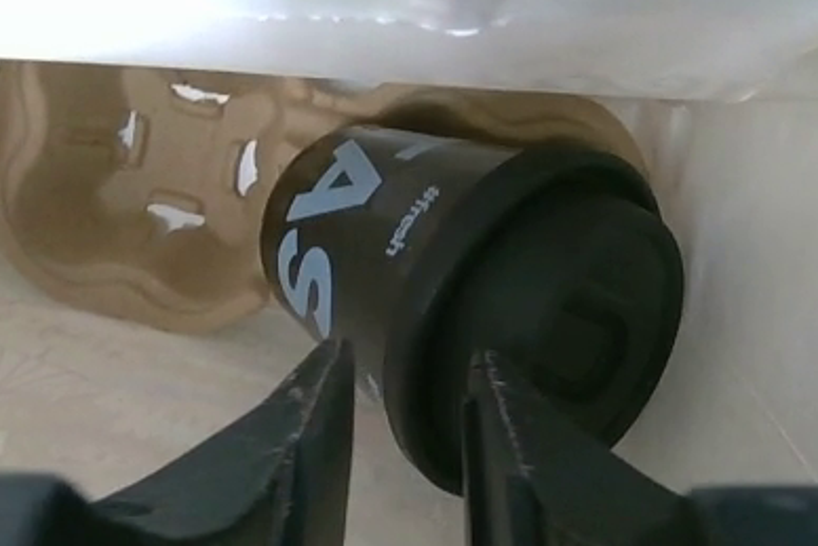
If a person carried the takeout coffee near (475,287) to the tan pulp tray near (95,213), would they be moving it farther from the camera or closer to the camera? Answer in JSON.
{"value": "farther"}
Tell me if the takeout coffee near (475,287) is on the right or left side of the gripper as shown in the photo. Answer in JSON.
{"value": "right"}
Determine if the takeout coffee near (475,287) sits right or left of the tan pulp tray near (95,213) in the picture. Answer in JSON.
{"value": "right"}
